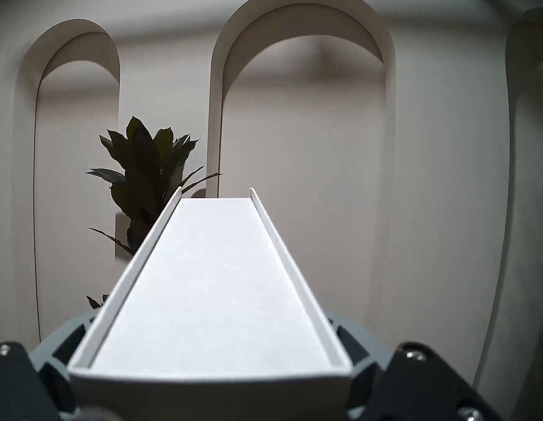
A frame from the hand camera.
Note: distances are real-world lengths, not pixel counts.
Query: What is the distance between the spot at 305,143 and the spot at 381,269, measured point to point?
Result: ~0.67 m
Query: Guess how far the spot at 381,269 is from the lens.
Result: Roughly 1.37 m from the viewpoint.
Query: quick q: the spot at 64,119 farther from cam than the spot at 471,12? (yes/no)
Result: Yes
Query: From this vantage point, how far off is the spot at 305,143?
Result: I'd estimate 1.50 m.
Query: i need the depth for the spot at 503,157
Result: Estimated at 1.22 m.
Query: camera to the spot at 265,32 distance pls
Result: It's 1.49 m away.
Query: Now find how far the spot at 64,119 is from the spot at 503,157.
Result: Looks like 2.31 m.
